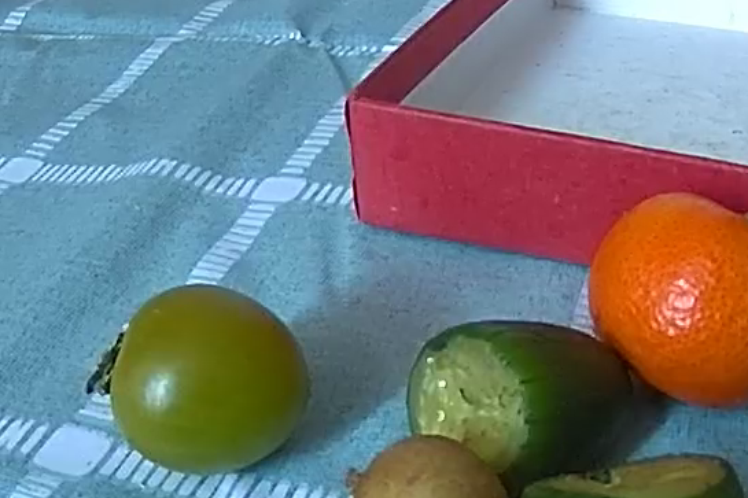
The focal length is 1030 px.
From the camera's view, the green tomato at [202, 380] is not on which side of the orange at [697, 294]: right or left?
Right.
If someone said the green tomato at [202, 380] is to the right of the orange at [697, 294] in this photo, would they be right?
No.
